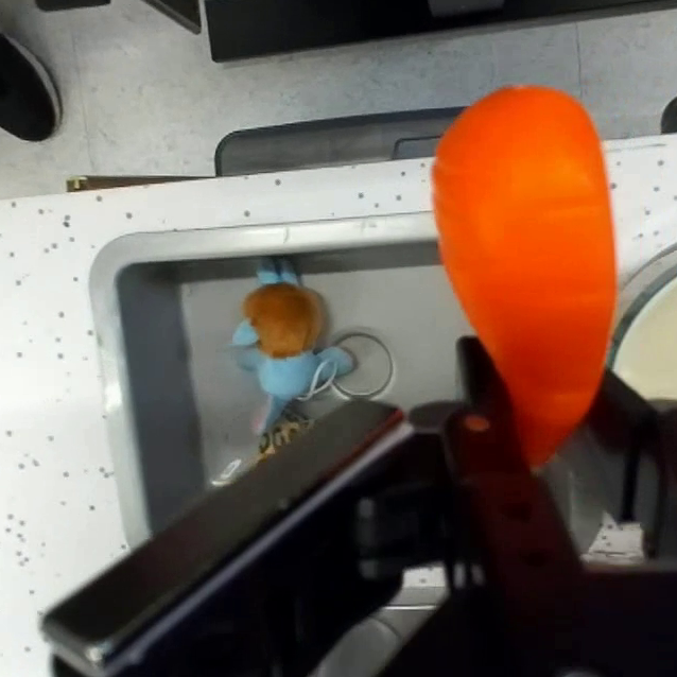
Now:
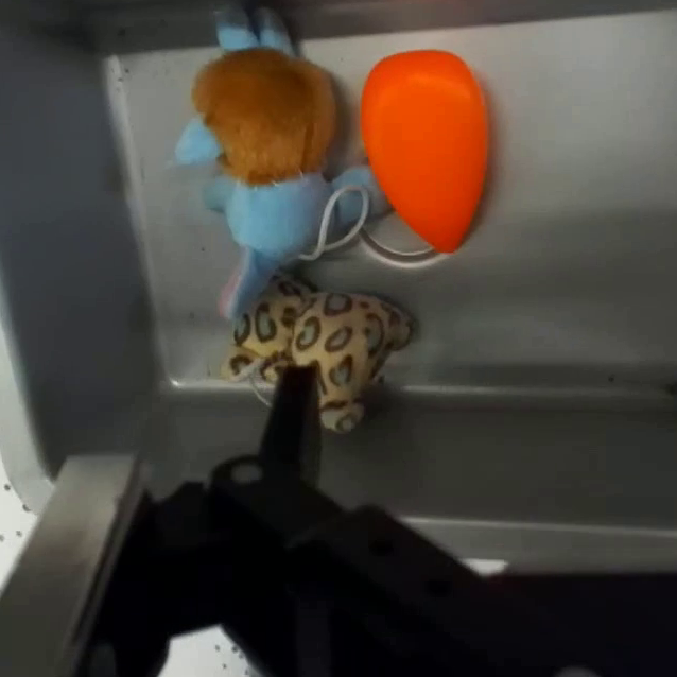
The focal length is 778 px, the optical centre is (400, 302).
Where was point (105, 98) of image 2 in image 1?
[180, 308]
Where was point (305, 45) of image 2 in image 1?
[304, 278]
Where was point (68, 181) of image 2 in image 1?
[163, 358]
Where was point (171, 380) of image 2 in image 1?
[211, 481]
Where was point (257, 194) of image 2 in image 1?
[277, 363]
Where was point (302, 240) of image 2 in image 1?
[302, 388]
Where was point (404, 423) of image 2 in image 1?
hidden
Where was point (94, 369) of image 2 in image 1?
[172, 471]
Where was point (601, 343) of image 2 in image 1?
hidden
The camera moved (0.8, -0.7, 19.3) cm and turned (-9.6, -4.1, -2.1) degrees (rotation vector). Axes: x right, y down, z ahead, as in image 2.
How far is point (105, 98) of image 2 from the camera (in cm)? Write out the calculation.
Match in image 1: (180, 308)
Lens distortion: small
Corrected for the turn = (180, 308) rotated by (9.6, 4.1, 2.1) degrees = (239, 171)
Shift in x = 239 - 105 = 134 px
Pixels from centre = 239 - 400 = -161 px
Depth = (focal length · move right - pixels from centre · move ahead) / shift = (778 · 0.8 - (-161) · 19.3) / 134 = (622.4 - (-3107.3)) / 134 = 3729.7 / 134 = 27.8 cm
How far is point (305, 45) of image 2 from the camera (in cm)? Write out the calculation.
Match in image 1: (304, 278)
Lens distortion: small
Corrected for the turn = (304, 278) rotated by (9.6, 4.1, 2.1) degrees = (362, 144)
Shift in y = 144 - 45 = 99 px
Pixels from centre = 144 - 302 = -158 px
Depth = (focal length · move down - pixels from centre · move ahead) / shift = (778 · (-0.7) - (-158) · 19.3) / 99 = (-544.6 - (-3049.4)) / 99 = 2504.8 / 99 = 25.3 cm
